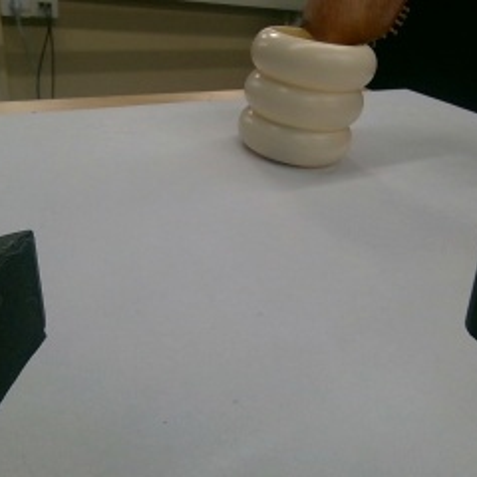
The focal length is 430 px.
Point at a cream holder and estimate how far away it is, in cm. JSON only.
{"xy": [309, 78], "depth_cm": 33.0}
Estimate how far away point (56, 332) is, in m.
0.190
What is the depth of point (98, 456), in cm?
14.7
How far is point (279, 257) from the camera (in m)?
0.258
